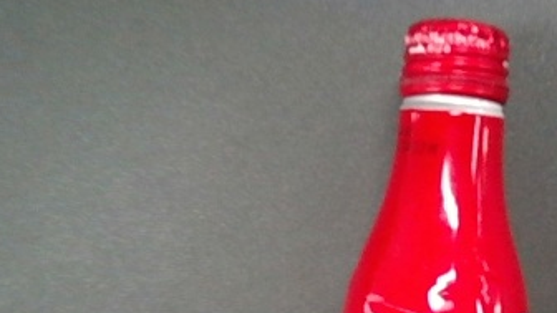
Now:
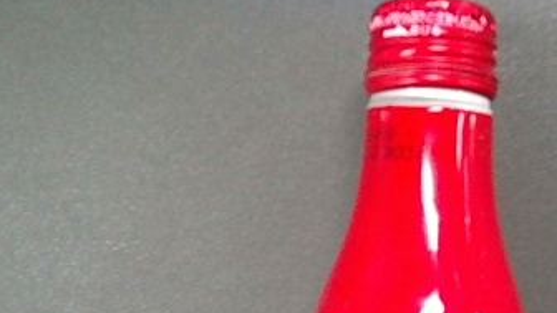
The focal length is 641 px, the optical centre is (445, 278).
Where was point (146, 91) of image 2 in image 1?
[229, 82]
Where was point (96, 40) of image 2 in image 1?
[187, 39]
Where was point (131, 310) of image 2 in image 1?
[216, 269]
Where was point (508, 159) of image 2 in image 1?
[537, 139]
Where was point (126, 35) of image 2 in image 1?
[212, 34]
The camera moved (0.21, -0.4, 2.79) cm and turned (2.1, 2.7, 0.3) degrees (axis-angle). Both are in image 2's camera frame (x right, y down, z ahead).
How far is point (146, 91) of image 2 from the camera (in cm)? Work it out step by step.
Same point in image 1: (229, 82)
Lens distortion: small
With the camera's turn undone = (229, 82) rotated by (-2.1, -2.7, -0.3) degrees = (196, 106)
Parallax in x = 196 - 146 = 50 px
Pixels from centre = 196 - 445 = -249 px
Depth = (focal length × move right - pixels from centre × move ahead) / parallax = (641 × 0.21 - (-249) × 2.79) / 50 = (134.61 - (-694.71)) / 50 = 829.32 / 50 = 16.6 cm
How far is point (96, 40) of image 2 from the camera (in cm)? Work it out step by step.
Same point in image 1: (187, 39)
Lens distortion: small
With the camera's turn undone = (187, 39) rotated by (-2.1, -2.7, -0.3) degrees = (154, 62)
Parallax in x = 154 - 96 = 58 px
Pixels from centre = 154 - 445 = -291 px
Depth = (focal length × move right - pixels from centre × move ahead) / parallax = (641 × 0.21 - (-291) × 2.79) / 58 = (134.61 - (-811.89)) / 58 = 946.5 / 58 = 16.3 cm
